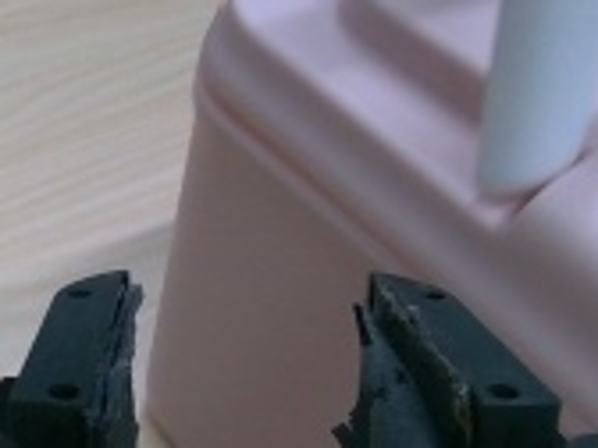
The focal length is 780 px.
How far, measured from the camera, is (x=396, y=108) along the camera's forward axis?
5.96 inches

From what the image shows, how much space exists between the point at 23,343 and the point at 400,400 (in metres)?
0.199

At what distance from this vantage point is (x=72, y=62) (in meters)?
0.390

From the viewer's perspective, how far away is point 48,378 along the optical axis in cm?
7.5

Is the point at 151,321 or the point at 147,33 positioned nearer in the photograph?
the point at 151,321

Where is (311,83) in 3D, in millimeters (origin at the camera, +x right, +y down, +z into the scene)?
(2, -26, 152)

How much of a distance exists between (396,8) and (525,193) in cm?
4.7

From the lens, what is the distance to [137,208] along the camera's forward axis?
0.323 metres

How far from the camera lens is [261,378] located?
0.192 m

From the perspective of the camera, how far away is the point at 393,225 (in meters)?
0.146

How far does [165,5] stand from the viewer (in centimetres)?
45.5

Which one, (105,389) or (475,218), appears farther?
(475,218)

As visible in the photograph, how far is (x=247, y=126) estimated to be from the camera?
16.2 cm

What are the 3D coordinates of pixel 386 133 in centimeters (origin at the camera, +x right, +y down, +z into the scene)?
(1.5, -1.6, 14.6)

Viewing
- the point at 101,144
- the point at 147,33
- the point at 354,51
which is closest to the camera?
the point at 354,51

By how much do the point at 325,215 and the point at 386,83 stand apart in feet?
0.091

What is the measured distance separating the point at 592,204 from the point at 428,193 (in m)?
0.026

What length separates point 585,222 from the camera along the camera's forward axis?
134mm

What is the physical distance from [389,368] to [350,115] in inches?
2.54

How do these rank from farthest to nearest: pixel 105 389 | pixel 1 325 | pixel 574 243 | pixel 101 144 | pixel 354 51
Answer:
1. pixel 101 144
2. pixel 1 325
3. pixel 354 51
4. pixel 574 243
5. pixel 105 389

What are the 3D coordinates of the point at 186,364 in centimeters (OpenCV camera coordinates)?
(-3.2, 4.0, 21.7)

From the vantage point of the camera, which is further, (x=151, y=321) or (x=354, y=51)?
(x=151, y=321)

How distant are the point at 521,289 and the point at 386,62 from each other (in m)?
0.054
